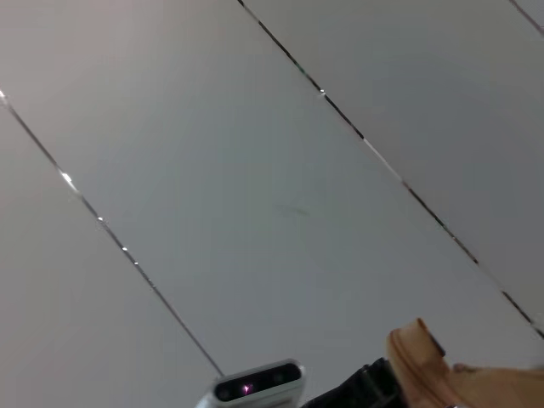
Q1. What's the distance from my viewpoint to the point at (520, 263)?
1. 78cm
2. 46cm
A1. 1

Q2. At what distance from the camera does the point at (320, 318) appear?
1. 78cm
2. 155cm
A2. 1

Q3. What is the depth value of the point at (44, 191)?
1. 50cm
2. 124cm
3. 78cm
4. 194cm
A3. 3

